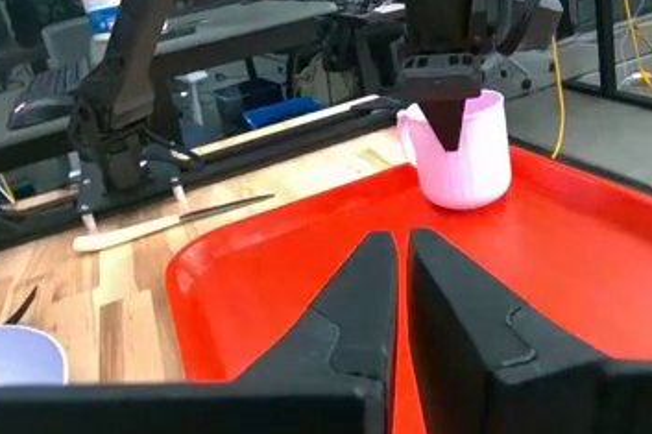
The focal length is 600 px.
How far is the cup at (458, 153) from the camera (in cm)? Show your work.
True span: about 8.8 cm
Edge pixels: (411, 163), (508, 143)
Span in the image = sqrt((508 - 411)^2 + (163 - 143)^2) = 99 px
Distance = focal length * true span / span in the image = 600 * 8.8 / 99 = 53.3 cm
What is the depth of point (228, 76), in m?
3.966
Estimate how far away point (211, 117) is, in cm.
358.8
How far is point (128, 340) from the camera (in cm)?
46.1
